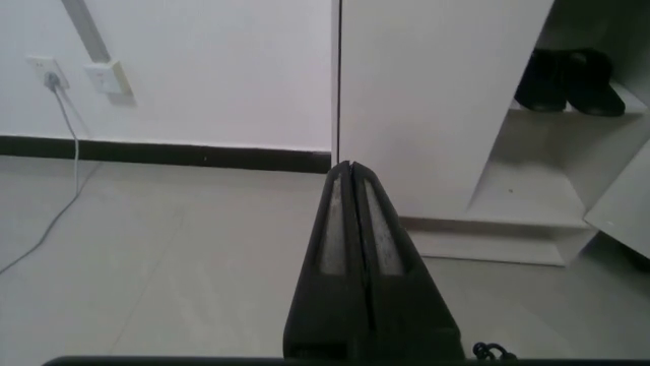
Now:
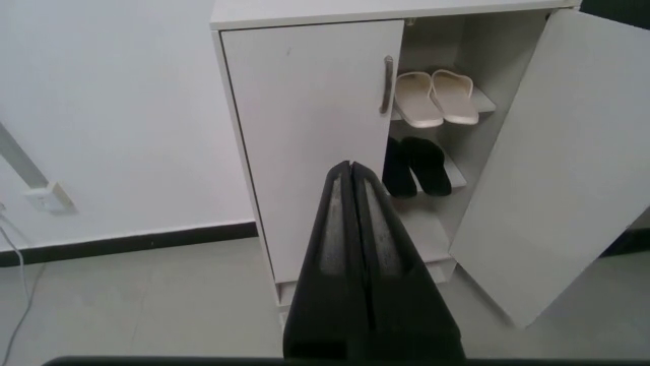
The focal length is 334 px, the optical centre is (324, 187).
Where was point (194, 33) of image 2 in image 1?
out of view
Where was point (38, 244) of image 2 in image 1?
[96, 137]
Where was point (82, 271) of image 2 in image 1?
[131, 176]
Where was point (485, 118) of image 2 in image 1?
out of view
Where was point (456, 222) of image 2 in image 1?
[609, 174]
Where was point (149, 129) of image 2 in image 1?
out of view
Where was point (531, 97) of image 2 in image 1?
out of view
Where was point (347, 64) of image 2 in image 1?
out of view
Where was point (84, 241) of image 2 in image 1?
[139, 143]
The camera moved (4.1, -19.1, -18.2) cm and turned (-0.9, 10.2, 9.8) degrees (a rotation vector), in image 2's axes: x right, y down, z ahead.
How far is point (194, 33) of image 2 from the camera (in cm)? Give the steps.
In image 1: out of view, so can't triangulate
Depth ≈ 63.5 cm
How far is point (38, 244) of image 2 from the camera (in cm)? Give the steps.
In image 1: (96, 137)
Lens distortion: small
With the camera's turn undone = (96, 137) rotated by (0.9, -10.2, -9.8) degrees = (-12, 175)
Shift in y = 175 - 244 = -69 px
Pixels from centre = 175 - 187 = -12 px
Depth = (focal length · move down - pixels from centre · move ahead) / shift = (334 · (-19.1) - (-12) · (-18.2)) / (-69) = (-6379.4 - 218.4) / (-69) = -6597.8 / (-69) = 95.6 cm
